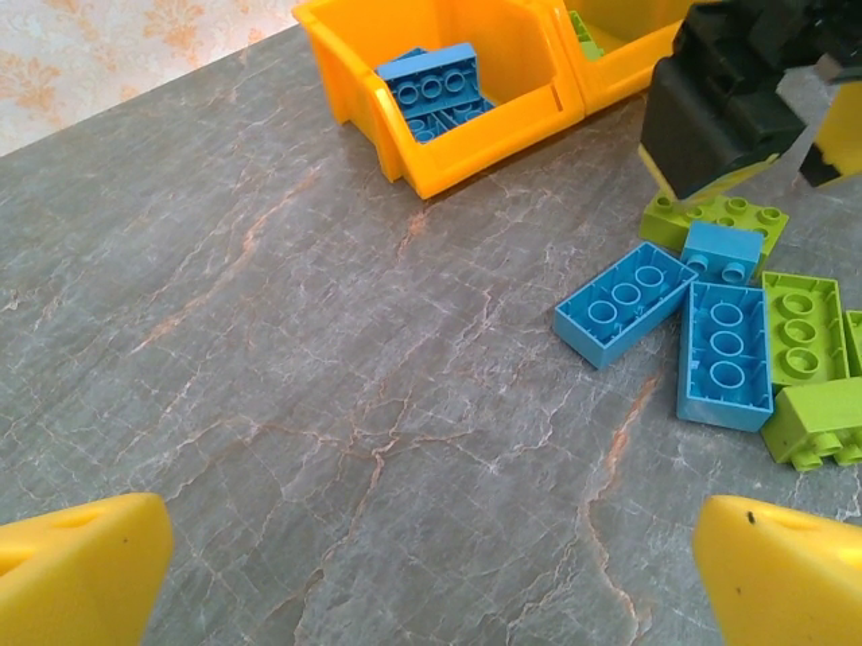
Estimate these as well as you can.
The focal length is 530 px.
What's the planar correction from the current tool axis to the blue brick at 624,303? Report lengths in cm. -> 9.0 centimeters to the right; 2.7 centimeters down
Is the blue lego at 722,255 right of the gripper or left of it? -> Right
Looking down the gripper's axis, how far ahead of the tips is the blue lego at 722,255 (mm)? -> About 167 millimeters
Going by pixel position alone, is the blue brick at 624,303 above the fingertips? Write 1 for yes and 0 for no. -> 1
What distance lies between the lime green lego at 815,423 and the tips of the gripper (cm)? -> About 17.4 centimeters
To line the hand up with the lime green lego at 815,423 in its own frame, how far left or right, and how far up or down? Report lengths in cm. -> 14.2 centimeters to the right; 4.5 centimeters down
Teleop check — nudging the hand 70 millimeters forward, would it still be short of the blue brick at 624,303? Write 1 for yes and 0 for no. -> 1
